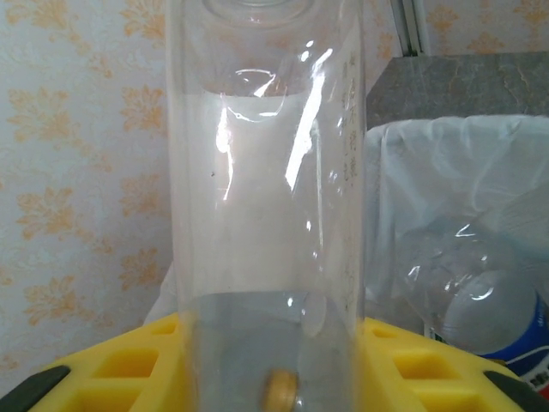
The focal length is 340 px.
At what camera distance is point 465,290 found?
0.213m

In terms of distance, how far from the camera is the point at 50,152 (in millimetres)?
315

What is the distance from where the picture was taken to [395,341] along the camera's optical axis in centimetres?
7.2

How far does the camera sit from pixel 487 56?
0.554m

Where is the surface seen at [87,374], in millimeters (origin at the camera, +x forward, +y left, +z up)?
(59, 33, -30)

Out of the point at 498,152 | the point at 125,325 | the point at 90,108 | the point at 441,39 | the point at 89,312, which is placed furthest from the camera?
the point at 441,39

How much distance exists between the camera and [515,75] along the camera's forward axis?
0.507m

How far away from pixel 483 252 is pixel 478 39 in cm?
59.5

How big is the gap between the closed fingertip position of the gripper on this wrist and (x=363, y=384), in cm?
3.9

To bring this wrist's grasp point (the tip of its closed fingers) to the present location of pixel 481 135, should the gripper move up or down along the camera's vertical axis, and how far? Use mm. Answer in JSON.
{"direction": "up", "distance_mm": 68}

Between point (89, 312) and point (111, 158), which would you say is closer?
point (111, 158)

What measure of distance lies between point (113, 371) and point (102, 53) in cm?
34.1

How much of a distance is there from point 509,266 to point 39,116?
1.248 feet

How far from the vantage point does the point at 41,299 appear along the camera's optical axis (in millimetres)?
344

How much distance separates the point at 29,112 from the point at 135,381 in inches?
12.80

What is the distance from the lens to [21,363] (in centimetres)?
34.7

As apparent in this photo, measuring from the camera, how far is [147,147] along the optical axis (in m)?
0.378

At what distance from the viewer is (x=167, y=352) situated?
67mm

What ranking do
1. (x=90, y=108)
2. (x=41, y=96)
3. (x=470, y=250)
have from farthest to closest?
(x=90, y=108), (x=41, y=96), (x=470, y=250)

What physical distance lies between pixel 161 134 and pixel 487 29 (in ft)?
1.933

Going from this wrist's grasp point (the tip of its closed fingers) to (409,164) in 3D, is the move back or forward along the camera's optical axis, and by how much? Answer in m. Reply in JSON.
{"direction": "forward", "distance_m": 0.075}

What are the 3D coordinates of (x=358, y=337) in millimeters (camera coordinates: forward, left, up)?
(75, -20, -29)

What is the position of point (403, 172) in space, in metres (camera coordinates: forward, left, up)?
(0.173, -0.068, 0.018)

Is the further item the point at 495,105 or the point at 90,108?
the point at 495,105

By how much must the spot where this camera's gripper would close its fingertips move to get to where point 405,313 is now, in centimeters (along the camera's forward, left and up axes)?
(15.4, -9.8, -4.4)

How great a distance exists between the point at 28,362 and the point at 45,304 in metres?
0.066

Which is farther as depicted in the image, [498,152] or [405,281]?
[405,281]
